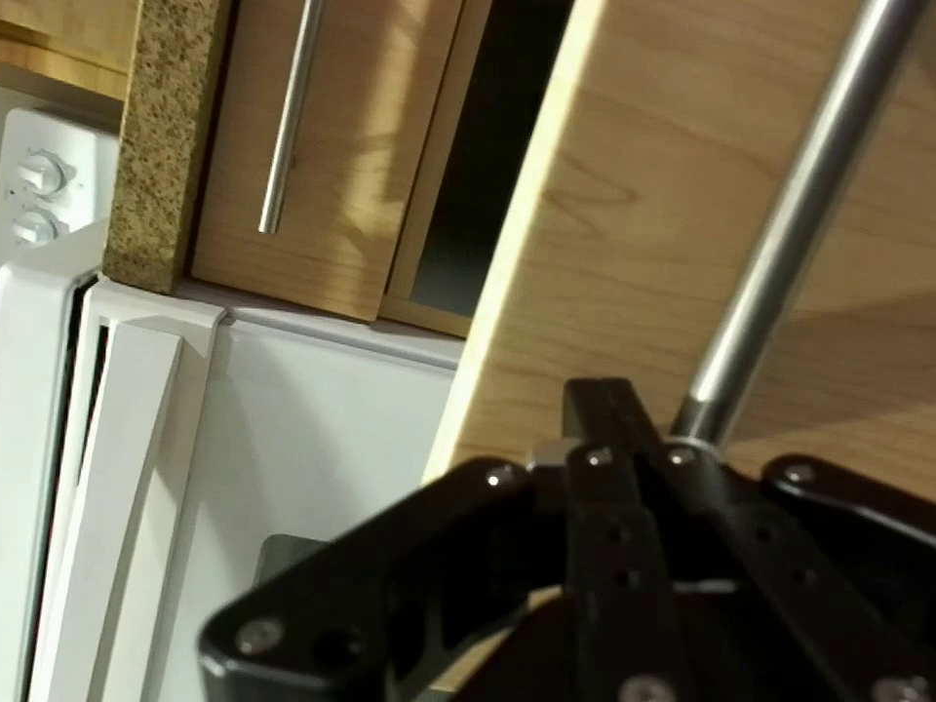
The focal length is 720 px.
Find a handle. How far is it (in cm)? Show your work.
Location: (782, 244)
Edge pixels: (774, 204), (822, 226)
Apparent size = sqrt((822 - 774)^2 + (226 - 204)^2) = 53 px
True size ≈ 1.0 cm
Depth = focal length * true size / apparent size = 720 * 1.0 / 53 = 13.6 cm
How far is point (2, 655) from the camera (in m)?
0.478
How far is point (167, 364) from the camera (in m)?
0.415
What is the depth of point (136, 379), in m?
0.416
